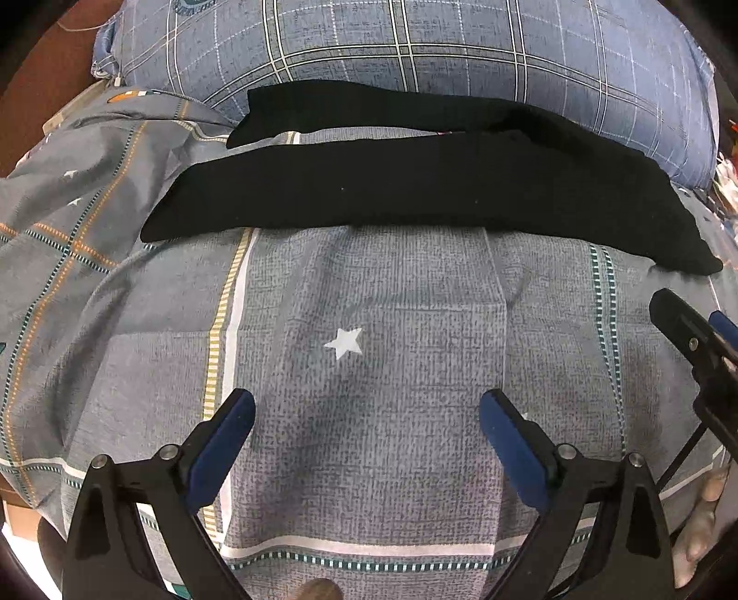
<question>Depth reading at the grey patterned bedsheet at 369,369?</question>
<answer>12.4 cm</answer>
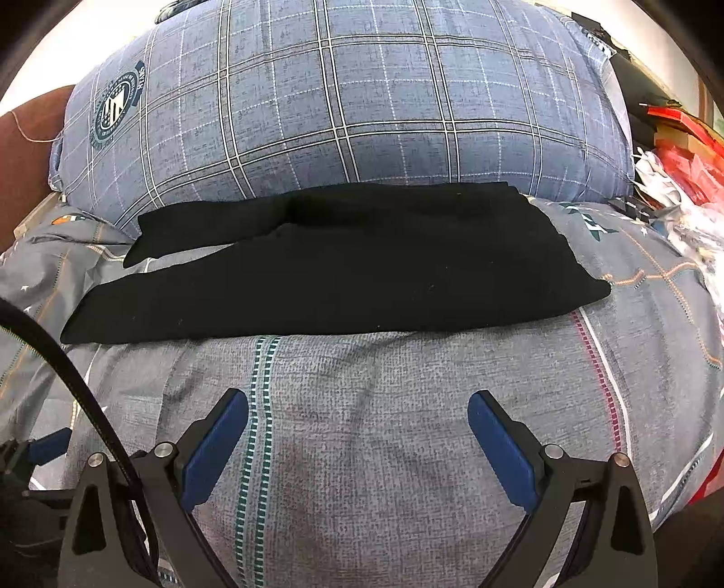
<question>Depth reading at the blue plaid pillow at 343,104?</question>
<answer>30.2 cm</answer>
